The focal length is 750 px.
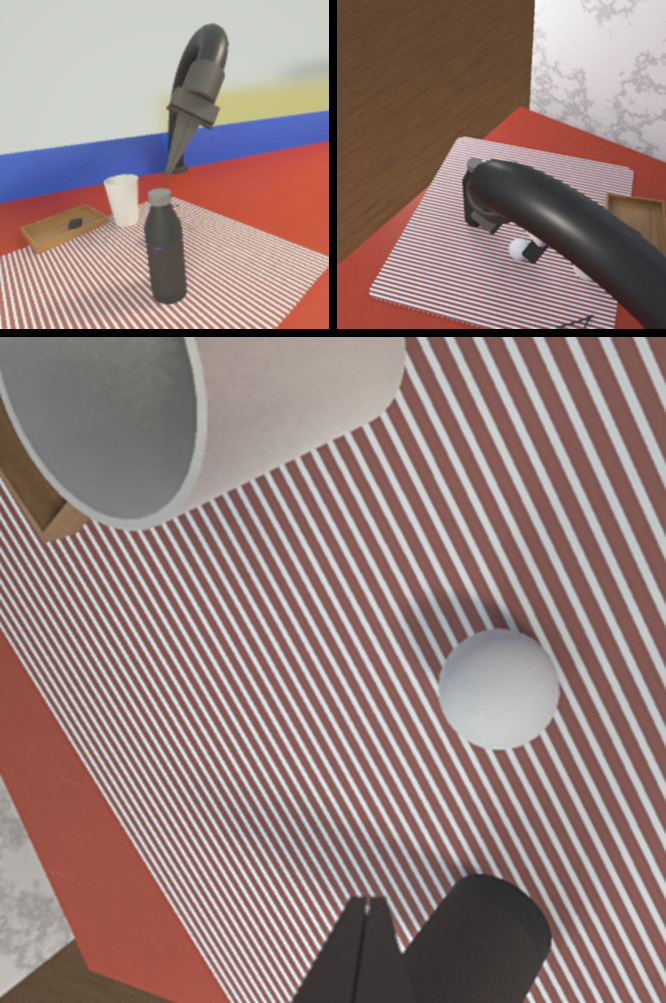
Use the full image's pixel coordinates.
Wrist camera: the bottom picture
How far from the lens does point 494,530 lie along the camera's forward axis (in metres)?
0.261

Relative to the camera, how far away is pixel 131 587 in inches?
15.72

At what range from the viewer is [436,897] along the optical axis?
0.359 meters

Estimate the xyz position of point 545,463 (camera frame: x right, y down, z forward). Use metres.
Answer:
(0.070, -0.068, 0.240)

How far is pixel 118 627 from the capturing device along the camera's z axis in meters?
0.420

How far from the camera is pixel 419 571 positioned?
28.8 cm

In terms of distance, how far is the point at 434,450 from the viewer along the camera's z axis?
0.863ft

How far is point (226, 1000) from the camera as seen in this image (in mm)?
532

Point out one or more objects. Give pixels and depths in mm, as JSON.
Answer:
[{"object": "bottle", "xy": [474, 977], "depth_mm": 287}, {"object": "ball", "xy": [499, 689], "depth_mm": 241}, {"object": "cup", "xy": [129, 367], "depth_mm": 240}]

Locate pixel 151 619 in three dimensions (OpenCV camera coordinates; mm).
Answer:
(-92, -26, 400)

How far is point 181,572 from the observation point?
372 millimetres
